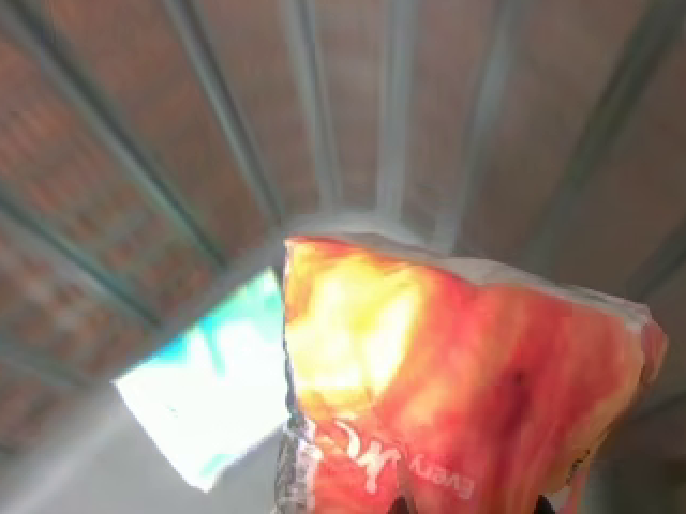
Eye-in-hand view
Looking at the spot at pixel (451, 7) and the spot at pixel (221, 144), the camera sits closer to the spot at pixel (451, 7).
Given the spot at pixel (348, 378) and the spot at pixel (239, 127), the farther one from the lens is the spot at pixel (239, 127).
From the viewpoint of this photo, the spot at pixel (359, 56) is 22.7 centimeters away.
In this image, the depth of the spot at pixel (26, 1) is roughly 16.8 centimeters.
From where the picture was taken, the spot at pixel (406, 135) is about 25.6 centimeters away.
As the crow flies, the spot at pixel (451, 7) to the spot at pixel (406, 135) is 7.2 centimeters.
